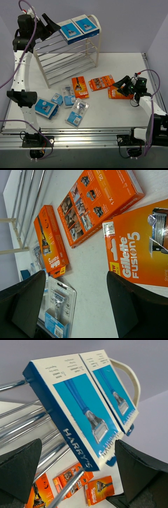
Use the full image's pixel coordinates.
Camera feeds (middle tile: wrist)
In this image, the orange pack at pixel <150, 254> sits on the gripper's right.
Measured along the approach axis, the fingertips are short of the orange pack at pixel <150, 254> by 28 mm.
